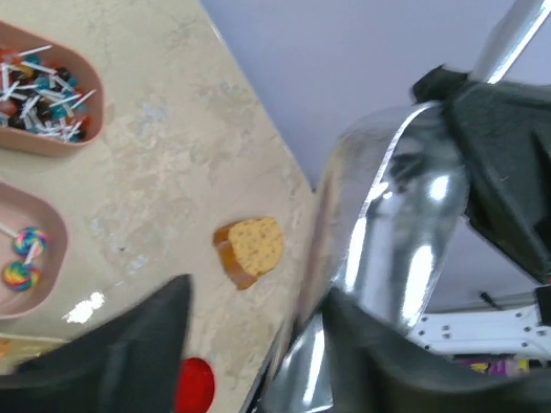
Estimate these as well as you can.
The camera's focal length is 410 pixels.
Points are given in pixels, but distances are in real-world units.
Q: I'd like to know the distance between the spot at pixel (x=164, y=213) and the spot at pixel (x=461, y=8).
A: Somewhere around 0.480 m.
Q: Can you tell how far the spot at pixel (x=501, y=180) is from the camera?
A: About 0.144 m.
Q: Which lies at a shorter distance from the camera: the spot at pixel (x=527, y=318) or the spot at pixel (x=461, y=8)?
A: That's the spot at pixel (x=527, y=318).
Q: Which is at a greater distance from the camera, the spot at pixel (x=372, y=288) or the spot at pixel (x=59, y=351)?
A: I'd go with the spot at pixel (x=372, y=288).
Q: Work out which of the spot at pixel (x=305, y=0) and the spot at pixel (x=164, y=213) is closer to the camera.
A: The spot at pixel (x=164, y=213) is closer.
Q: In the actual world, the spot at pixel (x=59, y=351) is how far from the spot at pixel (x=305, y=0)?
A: It comes to 0.651 m.
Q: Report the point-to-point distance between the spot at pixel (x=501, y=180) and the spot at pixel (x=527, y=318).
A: About 0.430 m, straight-line.
